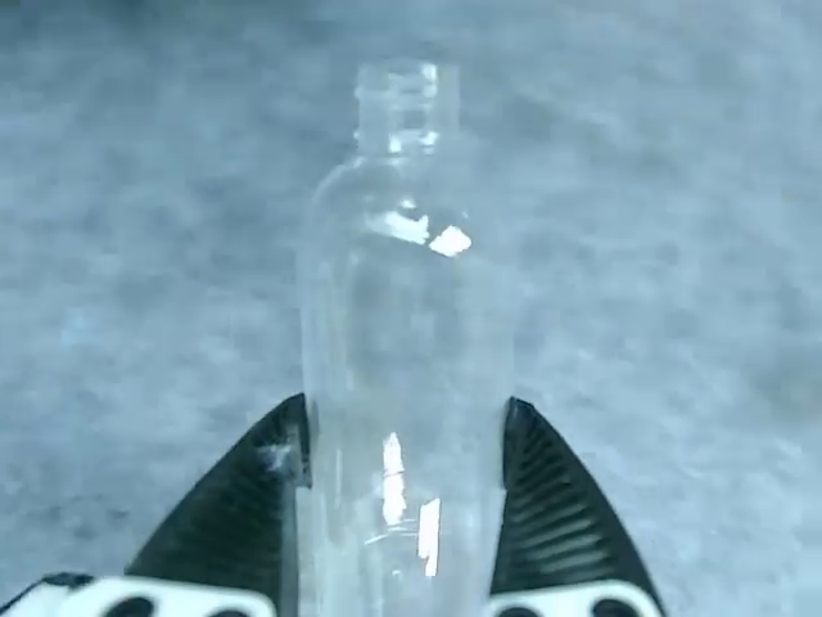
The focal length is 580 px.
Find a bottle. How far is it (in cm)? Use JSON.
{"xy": [406, 333], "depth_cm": 13.7}
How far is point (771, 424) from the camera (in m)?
0.17
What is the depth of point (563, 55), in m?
0.13
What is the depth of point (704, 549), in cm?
18.2
